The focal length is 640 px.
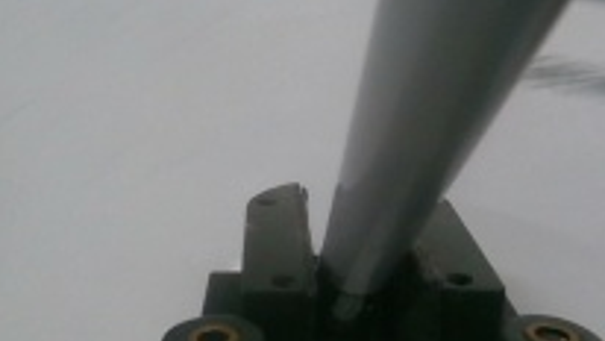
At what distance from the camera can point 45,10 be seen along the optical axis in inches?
8.28

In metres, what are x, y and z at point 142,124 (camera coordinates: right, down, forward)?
(-0.044, -0.012, 0.174)

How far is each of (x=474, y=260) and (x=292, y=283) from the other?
24 mm

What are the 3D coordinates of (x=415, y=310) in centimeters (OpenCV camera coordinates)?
(1.4, 1.8, 8.1)

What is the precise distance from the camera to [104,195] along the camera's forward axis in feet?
0.554

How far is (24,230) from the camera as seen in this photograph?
0.174 meters

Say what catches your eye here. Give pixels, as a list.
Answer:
- marker [459, 24]

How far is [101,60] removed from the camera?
190mm

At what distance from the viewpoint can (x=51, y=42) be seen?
20.2 centimetres

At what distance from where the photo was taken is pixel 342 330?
9.6cm

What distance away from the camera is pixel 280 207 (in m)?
0.100

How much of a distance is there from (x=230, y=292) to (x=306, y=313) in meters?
0.014

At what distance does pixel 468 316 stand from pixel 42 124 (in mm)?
152

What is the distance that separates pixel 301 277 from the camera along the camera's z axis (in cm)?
7.9
